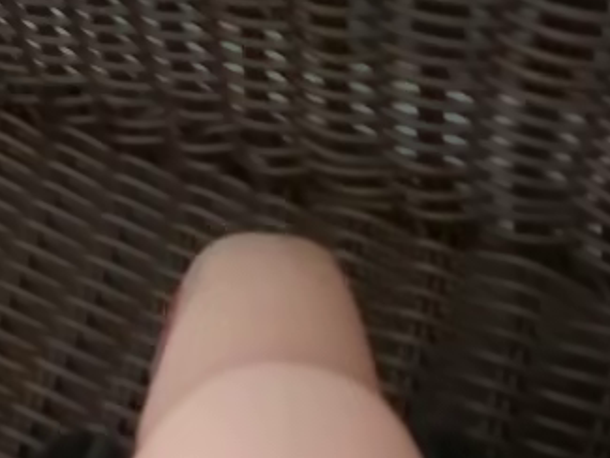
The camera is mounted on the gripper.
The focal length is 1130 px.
> Depth of point x=213, y=76 from the viewer (mm)? Format: JSON
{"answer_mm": 266}
> Q: distance between point x=417, y=121 and point x=213, y=79 (mm)? Format: JSON
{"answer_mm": 50}
> Please tell me the depth of point x=213, y=79 as seen from the camera. (Unit: mm) Format: JSON
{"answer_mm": 267}
> Is point x=74, y=331 nearer the camera than point x=376, y=34 is? Format: JSON
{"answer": false}
> Distance between point x=74, y=331 and point x=265, y=175 please
(Unit: mm) Format: JSON
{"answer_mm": 61}
> How far is point x=417, y=121 from where the picture was taken (mm)? Format: JSON
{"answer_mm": 252}
> Calculate the distance from point x=376, y=34 to point x=213, y=76. (Unit: mm) Format: JSON
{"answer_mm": 47}
